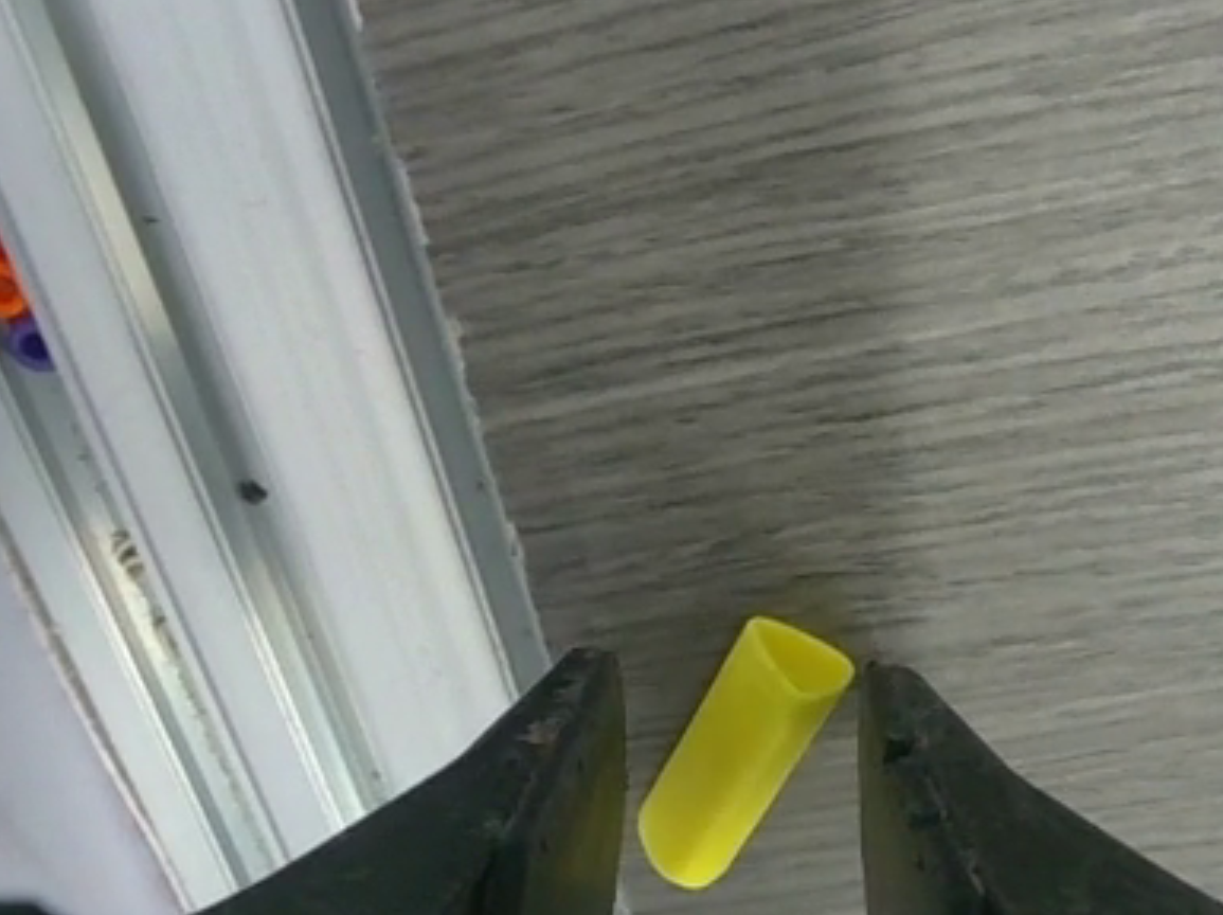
From this photo, how wide is the yellow pen cap? Report lengths in mm. Roughly is fine. Return JSON.
=> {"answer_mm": 13}
How far off is the yellow pen cap from whoever took this picture? Report lengths in mm. Roughly is fine. Return JSON.
=> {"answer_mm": 154}
